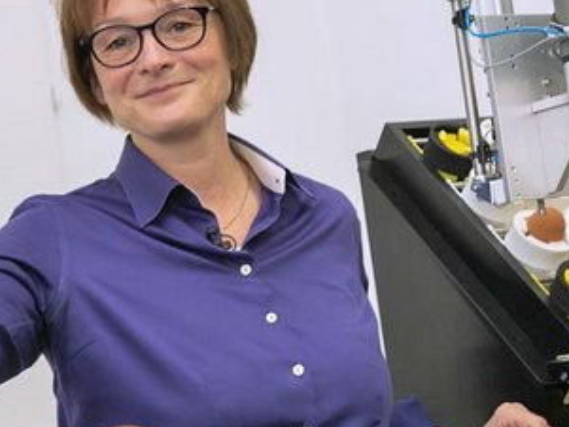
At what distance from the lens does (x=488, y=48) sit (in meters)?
1.43

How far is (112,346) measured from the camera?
47.7 inches

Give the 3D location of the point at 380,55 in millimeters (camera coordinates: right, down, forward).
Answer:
(254, -417, 3337)

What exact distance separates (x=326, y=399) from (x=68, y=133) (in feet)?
6.65

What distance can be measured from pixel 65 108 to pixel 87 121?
0.07m

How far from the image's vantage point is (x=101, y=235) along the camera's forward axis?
1.27 meters

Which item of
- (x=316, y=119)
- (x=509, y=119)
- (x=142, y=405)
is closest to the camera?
(x=142, y=405)

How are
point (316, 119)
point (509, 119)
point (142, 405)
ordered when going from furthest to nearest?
point (316, 119) → point (509, 119) → point (142, 405)

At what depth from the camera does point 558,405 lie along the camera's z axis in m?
1.45

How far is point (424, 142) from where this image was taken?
1.74 meters

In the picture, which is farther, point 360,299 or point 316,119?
point 316,119

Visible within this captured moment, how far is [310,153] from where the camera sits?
11.5 ft

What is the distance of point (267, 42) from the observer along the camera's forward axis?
3.51m

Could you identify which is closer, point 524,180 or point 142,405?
point 142,405

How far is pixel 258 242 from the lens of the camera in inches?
53.1

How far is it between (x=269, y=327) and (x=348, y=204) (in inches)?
11.3

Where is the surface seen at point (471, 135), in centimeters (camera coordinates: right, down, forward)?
(22, -9, 152)

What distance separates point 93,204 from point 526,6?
1.65 metres

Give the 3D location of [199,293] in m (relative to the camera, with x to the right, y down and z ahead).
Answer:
(-0.08, 0.08, 1.25)

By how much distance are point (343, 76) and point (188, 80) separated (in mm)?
2267

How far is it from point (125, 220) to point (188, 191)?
0.24 feet

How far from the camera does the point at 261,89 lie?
137 inches
